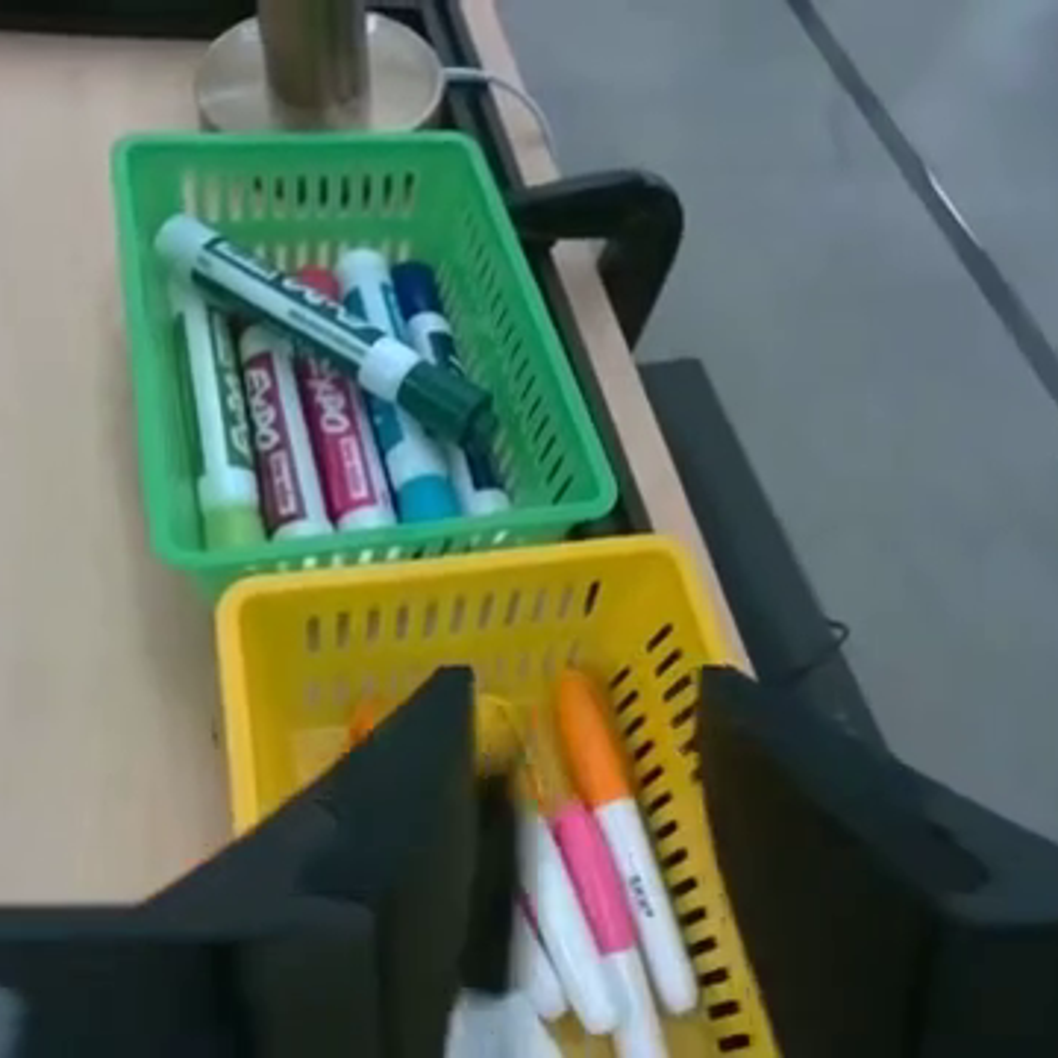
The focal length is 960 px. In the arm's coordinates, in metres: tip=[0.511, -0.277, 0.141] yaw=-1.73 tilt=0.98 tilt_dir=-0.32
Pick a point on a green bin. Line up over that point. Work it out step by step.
Green bin: at (336, 348)
Going straight down, the gripper lands at: (393, 954)
Gap right in the picture ≈ -0.032 m
Gap up in the picture ≈ 0.158 m
Picture right, in the arm's axes = (cos(yaw), sin(yaw)) = (cos(-1.73), sin(-1.73)) = (-0.159, -0.987)
Picture up, in the arm's axes = (-sin(yaw), cos(yaw)) = (0.987, -0.159)
Move = gap right × picture right + gap up × picture up = -0.032 × (-0.159, -0.987) + 0.158 × (0.987, -0.159) = (0.161, 0.006) m
Target = tip + move = (0.511, -0.277) + (0.161, 0.006) = (0.672, -0.271) m
Length of the move = √(0.161² + 0.006²) = 0.161 m
Lined up to begin with (within 0.02 m)? 0.161 ≥ 0.02, so no
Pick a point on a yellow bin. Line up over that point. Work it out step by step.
Yellow bin: at (404, 624)
Going straight down, the gripper lands at: (393, 954)
Gap right in the picture ≈ -0.008 m
Gap up in the picture ≈ 0.068 m
Picture right, in the arm's axes = (cos(yaw), sin(yaw)) = (cos(-1.73), sin(-1.73)) = (-0.159, -0.987)
Picture up, in the arm's axes = (-sin(yaw), cos(yaw)) = (0.987, -0.159)
Move = gap right × picture right + gap up × picture up = -0.008 × (-0.159, -0.987) + 0.068 × (0.987, -0.159) = (0.068, -0.003) m
Target = tip + move = (0.511, -0.277) + (0.068, -0.003) = (0.579, -0.280) m
Length of the move = √(0.068² + (-0.003)²) = 0.068 m
Lined up to begin with (within 0.02 m)? 0.068 ≥ 0.02, so no
